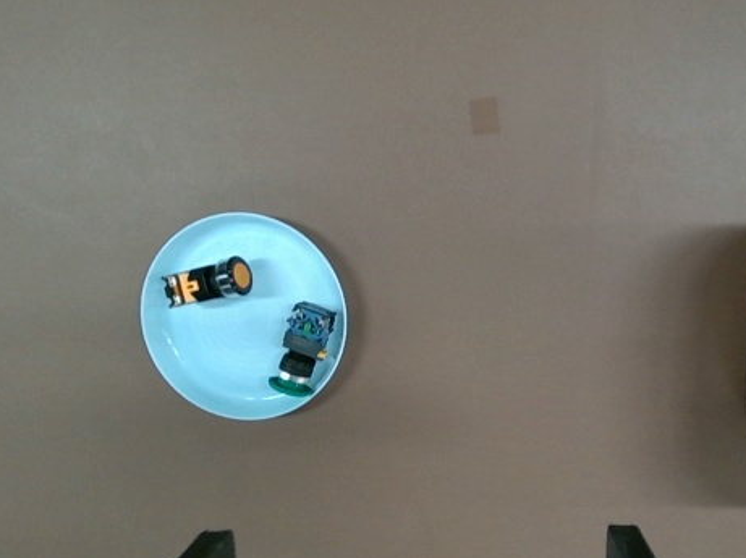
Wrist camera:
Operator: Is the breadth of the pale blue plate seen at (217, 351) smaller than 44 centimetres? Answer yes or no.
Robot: yes
